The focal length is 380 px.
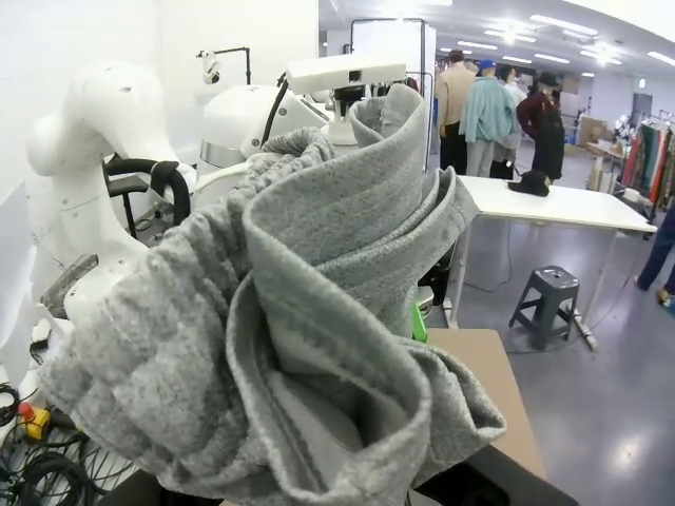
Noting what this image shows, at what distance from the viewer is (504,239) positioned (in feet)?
11.282

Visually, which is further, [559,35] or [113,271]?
[559,35]

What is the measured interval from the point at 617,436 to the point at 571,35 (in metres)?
5.504

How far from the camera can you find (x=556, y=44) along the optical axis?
15.489 ft

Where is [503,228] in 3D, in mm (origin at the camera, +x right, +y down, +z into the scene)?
(1718, -362, 3698)

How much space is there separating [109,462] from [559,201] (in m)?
2.231

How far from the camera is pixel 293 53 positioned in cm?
359.9

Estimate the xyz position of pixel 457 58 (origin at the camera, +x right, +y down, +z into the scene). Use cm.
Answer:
(129.7, -222.4, 360.0)

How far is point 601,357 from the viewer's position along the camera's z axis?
75.85 inches

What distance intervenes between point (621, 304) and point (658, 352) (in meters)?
0.595

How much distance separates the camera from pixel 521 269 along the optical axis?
292.2 cm

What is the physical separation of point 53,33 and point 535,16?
5453 mm

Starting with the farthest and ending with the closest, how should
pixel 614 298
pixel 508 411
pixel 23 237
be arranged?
pixel 614 298 → pixel 23 237 → pixel 508 411

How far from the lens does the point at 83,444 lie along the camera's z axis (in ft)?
2.267

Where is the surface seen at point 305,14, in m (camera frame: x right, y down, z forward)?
(-0.340, -2.610, 3.405)

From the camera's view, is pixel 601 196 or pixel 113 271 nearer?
pixel 113 271

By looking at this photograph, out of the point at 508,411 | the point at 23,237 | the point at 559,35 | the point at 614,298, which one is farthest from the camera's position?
the point at 559,35

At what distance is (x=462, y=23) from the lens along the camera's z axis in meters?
5.048

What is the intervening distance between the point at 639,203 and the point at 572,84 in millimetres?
2698

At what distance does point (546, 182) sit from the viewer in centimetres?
184.9

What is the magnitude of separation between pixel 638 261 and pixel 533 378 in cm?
232.2

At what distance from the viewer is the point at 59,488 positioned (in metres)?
0.574

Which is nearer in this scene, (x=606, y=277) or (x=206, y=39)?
(x=606, y=277)
